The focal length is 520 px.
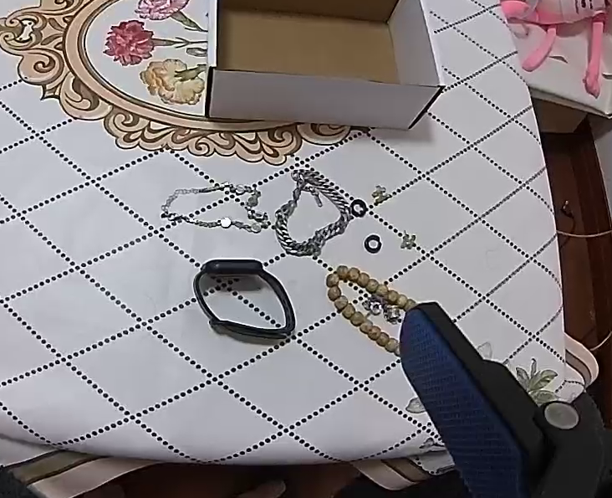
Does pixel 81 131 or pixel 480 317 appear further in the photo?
pixel 480 317

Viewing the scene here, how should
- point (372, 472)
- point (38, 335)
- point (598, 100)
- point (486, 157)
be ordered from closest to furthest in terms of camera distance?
point (38, 335) < point (372, 472) < point (486, 157) < point (598, 100)

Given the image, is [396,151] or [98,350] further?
[396,151]

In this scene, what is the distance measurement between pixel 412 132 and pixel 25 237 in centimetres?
33.0

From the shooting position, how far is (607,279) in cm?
93.3

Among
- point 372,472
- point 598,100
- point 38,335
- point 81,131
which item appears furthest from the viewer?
point 598,100

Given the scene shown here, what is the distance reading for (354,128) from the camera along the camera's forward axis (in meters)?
0.424

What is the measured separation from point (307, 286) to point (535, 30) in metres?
0.807

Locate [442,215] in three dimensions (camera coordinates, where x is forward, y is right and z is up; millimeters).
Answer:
(424, 116, 25)

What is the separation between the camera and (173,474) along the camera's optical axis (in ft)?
2.334

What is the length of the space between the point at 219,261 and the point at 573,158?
973 mm

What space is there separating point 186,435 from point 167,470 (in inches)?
17.52

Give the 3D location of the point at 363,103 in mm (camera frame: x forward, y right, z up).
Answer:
(388, 47, 111)

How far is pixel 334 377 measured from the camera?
37.1 centimetres

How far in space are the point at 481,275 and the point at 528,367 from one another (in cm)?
9.3

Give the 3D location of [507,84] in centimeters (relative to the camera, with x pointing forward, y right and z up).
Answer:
(47.8, 21.3, 15.5)

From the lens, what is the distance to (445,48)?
47.2cm

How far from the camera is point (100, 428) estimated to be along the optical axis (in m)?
0.323

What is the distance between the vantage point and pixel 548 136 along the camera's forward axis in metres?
1.040

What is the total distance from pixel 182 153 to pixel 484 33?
1.131 ft

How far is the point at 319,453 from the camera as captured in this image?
357mm

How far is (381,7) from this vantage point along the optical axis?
0.439 meters

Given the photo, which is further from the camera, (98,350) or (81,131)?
(81,131)
